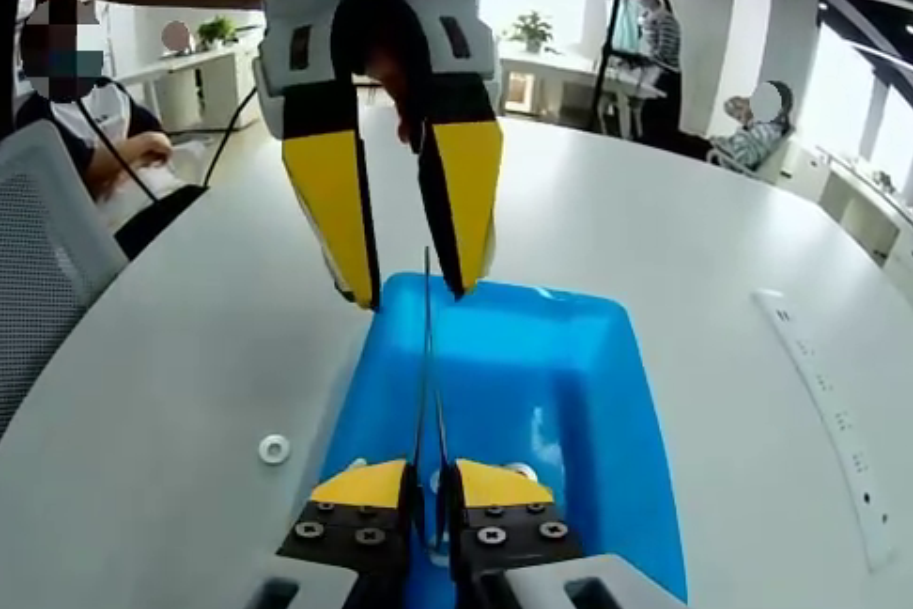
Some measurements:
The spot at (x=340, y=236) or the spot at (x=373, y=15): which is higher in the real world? the spot at (x=373, y=15)
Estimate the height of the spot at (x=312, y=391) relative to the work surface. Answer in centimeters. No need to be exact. around 0 centimeters
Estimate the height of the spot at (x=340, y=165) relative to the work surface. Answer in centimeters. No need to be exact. around 13 centimeters
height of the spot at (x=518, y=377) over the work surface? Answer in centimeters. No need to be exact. around 0 centimeters
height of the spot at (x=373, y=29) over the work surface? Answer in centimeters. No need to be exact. around 16 centimeters
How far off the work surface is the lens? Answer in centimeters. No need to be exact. around 17 centimeters
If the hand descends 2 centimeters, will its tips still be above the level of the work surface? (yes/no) yes
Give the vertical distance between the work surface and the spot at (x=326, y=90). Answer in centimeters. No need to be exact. around 15 centimeters
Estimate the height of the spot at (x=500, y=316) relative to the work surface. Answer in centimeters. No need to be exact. around 4 centimeters
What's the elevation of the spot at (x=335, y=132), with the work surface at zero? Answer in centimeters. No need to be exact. around 14 centimeters
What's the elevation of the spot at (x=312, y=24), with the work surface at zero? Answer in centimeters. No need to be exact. around 17 centimeters
